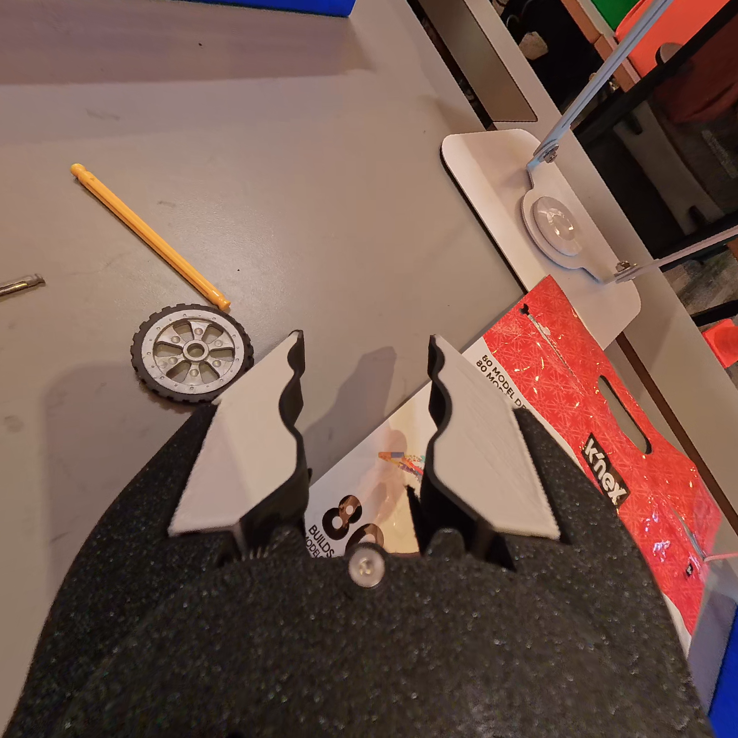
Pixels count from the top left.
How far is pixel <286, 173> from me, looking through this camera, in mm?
189 mm

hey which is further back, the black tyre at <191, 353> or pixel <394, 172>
Pixel <394, 172>

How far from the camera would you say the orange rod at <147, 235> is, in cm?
14.0 cm

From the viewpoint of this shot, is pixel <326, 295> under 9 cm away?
No

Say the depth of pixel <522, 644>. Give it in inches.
1.7 in

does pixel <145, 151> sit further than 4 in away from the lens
Yes

